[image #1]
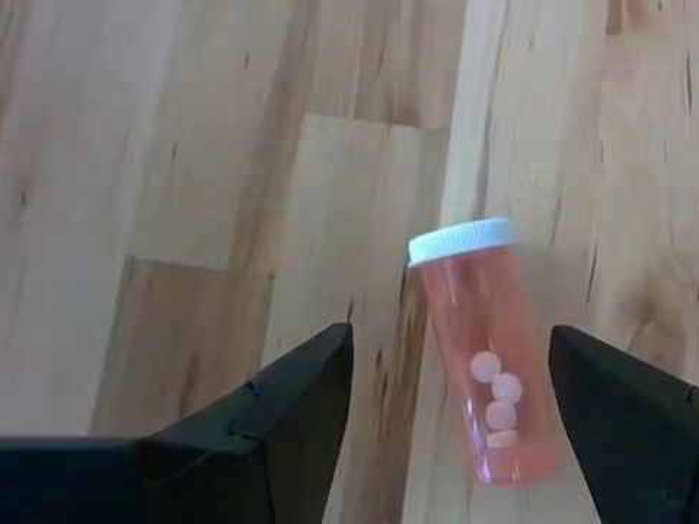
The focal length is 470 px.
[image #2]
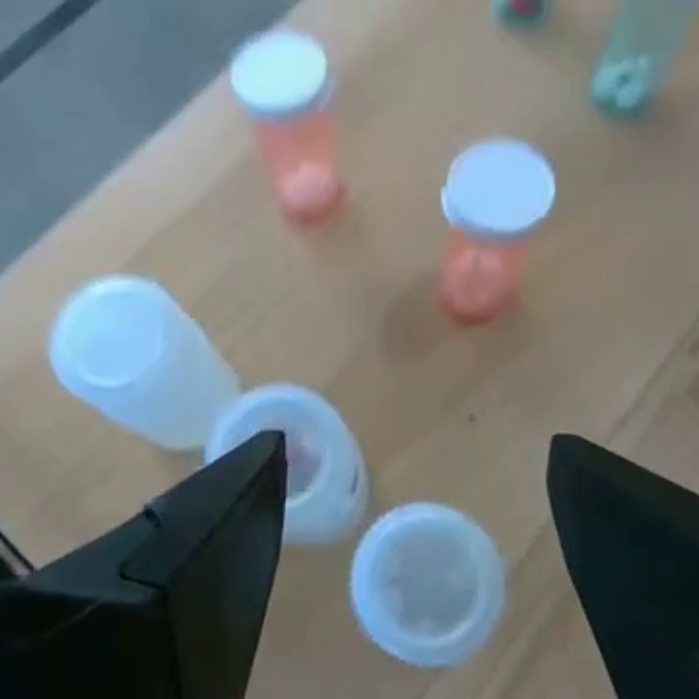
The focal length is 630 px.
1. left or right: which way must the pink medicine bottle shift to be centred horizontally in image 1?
left
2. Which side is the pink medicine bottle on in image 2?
right
